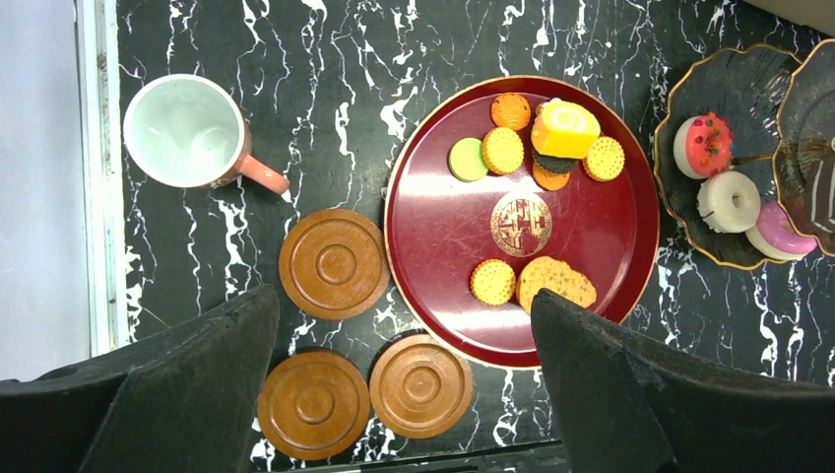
Determine if the pinkish cup @ (187, 133) sits right or left of the stand @ (673, 118) in the picture.
left
In the direction the gripper is pointing, would moving 41 centimeters leave the fingertips short of the pinkish cup @ (187, 133)?
no
Does pushing the gripper 17 centimeters ahead make its fingertips overshoot the stand @ (673, 118)?
no
